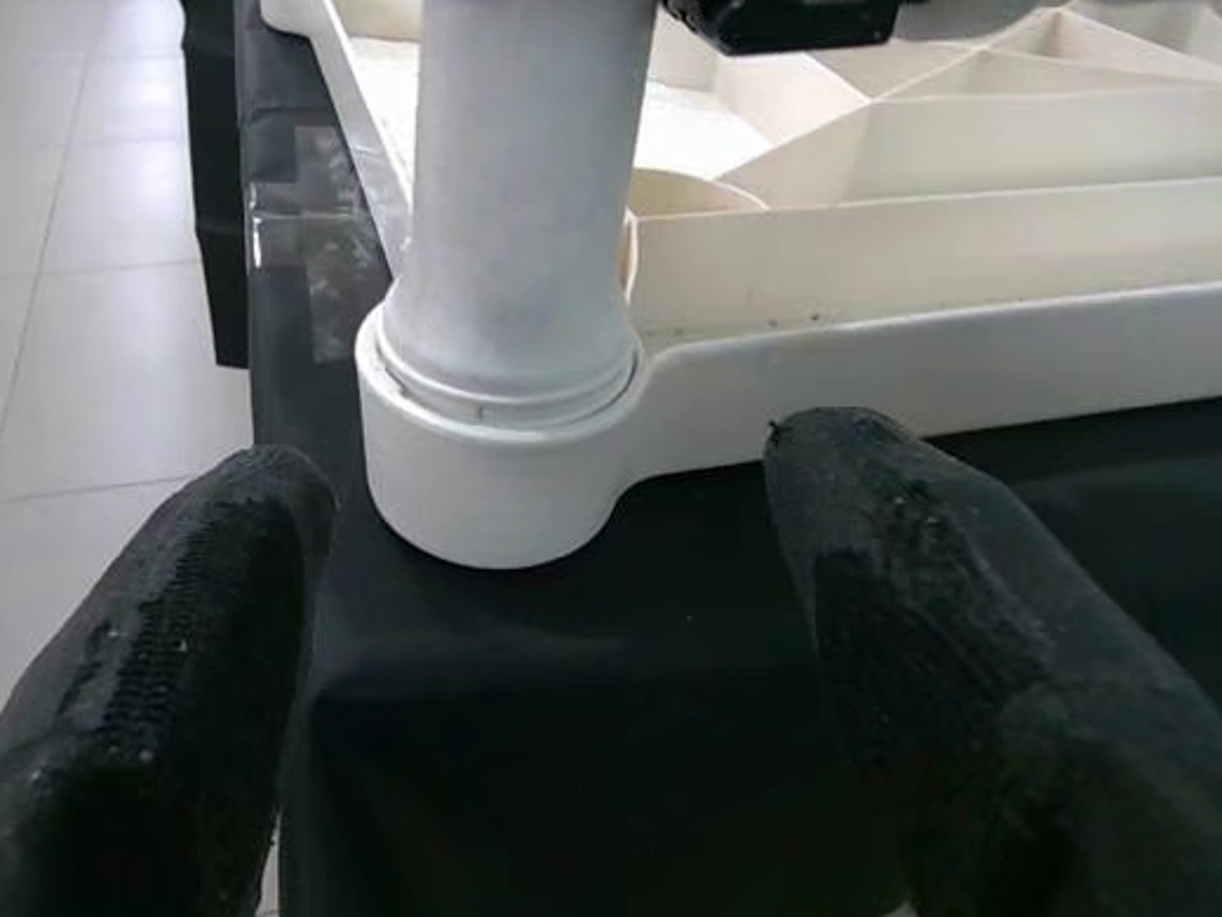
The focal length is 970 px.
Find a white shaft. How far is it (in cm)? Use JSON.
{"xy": [506, 316], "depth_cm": 16.7}
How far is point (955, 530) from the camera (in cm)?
7.0
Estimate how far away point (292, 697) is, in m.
0.085
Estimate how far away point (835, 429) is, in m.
0.090
